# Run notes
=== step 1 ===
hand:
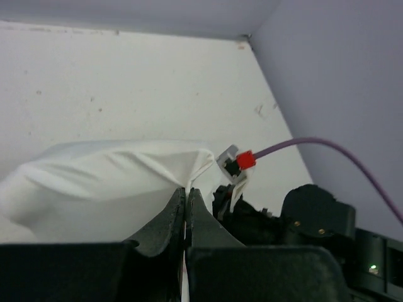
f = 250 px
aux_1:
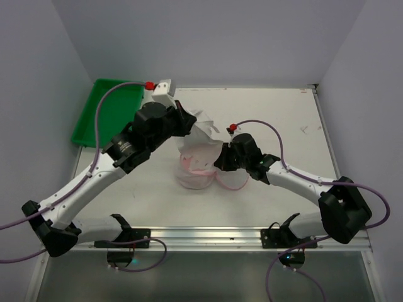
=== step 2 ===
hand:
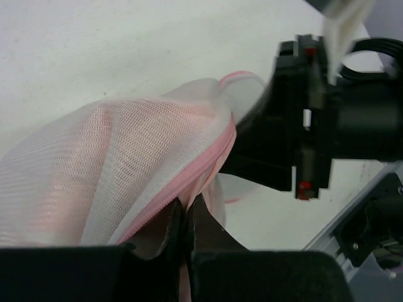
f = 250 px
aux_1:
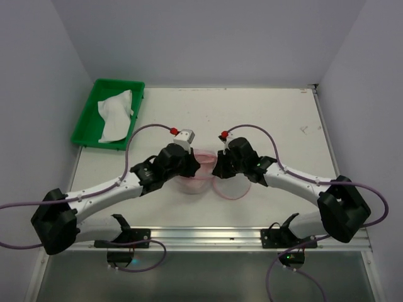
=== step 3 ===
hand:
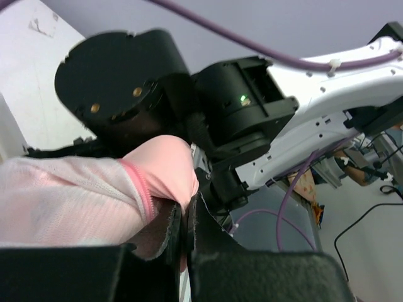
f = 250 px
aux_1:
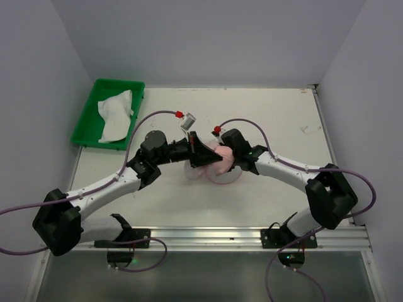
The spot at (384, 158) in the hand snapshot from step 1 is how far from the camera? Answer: approximately 61.4 cm
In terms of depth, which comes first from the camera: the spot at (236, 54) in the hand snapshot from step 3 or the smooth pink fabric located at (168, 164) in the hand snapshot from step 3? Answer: the smooth pink fabric located at (168, 164) in the hand snapshot from step 3
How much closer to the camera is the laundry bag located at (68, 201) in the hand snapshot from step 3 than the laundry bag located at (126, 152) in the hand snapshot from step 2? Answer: 2.4 cm
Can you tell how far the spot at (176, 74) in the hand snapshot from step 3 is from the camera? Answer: approximately 12.0 cm
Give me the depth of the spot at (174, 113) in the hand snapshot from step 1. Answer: approximately 57.6 cm
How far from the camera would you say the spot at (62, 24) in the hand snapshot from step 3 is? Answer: approximately 56.4 cm
